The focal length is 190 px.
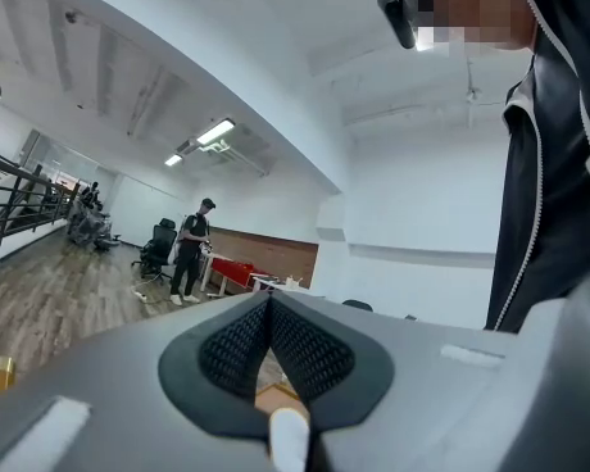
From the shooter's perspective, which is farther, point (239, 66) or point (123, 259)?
point (123, 259)

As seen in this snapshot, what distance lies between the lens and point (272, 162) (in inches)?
158.67

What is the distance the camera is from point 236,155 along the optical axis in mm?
3517

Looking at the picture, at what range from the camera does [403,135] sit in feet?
7.735

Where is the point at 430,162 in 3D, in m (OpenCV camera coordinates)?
(1.738, -0.845, 2.109)

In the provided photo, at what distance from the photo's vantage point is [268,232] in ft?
11.874

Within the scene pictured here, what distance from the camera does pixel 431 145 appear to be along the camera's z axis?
2.113m

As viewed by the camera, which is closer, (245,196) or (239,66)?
(239,66)

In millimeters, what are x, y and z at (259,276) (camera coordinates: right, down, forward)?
(-509, 608, 2846)

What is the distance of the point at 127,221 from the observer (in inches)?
171.77

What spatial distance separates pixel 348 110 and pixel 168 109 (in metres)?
3.668

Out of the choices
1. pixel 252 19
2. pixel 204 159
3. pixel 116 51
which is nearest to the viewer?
pixel 252 19

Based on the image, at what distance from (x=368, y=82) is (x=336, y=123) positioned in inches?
27.23

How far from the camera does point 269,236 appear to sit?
3.594 m

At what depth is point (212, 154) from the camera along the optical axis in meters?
3.713

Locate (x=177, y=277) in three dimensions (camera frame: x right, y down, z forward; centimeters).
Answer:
(-173.7, 69.4, 261.8)

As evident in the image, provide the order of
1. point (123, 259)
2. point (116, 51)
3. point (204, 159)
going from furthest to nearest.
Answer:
1. point (204, 159)
2. point (123, 259)
3. point (116, 51)

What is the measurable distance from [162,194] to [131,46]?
4225 mm

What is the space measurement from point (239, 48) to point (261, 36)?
0.394 metres

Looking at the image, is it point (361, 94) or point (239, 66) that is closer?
point (239, 66)

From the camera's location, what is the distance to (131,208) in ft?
14.413

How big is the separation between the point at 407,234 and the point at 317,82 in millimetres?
2139

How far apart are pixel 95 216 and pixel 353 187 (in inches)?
191.21
